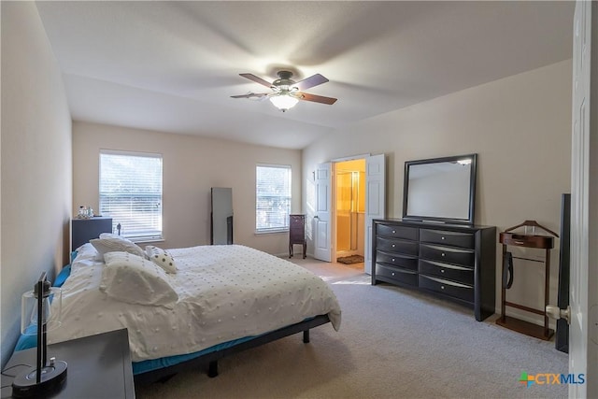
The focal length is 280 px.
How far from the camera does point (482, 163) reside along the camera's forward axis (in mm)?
3516

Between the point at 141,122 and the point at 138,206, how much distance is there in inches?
54.5

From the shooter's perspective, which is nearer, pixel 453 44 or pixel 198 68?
pixel 453 44

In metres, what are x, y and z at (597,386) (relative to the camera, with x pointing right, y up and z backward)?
(0.63, -0.40, -0.59)

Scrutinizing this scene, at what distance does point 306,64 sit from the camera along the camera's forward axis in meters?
2.96

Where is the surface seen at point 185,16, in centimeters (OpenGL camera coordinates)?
(-89, 143, -218)

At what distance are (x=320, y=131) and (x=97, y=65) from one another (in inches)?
151

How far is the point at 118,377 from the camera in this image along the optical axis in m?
1.11

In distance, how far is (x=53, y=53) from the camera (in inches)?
107

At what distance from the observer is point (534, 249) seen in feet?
10.1

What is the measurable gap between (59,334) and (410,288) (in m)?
3.73

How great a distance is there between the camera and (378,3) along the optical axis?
203 centimetres

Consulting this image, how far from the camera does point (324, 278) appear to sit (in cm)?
464

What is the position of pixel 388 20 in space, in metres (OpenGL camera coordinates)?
(0.71, 1.43, -2.22)

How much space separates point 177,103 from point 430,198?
13.0 ft

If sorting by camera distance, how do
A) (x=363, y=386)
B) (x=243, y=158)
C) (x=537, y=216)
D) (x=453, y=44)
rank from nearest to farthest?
(x=363, y=386) → (x=453, y=44) → (x=537, y=216) → (x=243, y=158)

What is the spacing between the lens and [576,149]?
96 cm

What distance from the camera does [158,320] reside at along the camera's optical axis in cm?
181

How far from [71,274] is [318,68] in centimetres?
291

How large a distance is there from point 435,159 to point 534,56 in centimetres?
151

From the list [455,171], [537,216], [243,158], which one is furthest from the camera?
[243,158]

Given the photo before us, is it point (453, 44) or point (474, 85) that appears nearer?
point (453, 44)

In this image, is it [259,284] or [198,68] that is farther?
[198,68]
